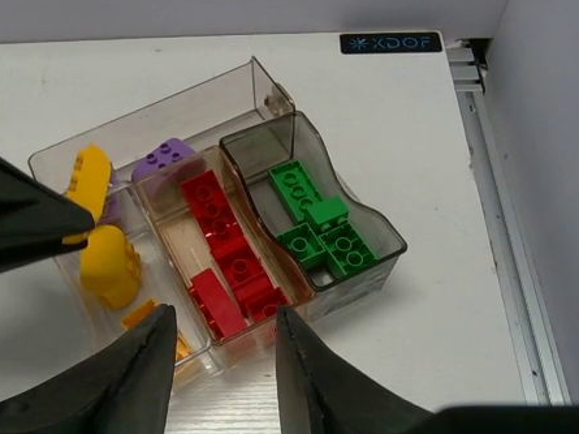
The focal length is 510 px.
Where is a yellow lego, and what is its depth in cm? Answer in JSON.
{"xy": [111, 266], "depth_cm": 40.4}
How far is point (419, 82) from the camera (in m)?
0.532
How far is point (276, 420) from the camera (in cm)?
37.8
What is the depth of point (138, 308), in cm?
40.4
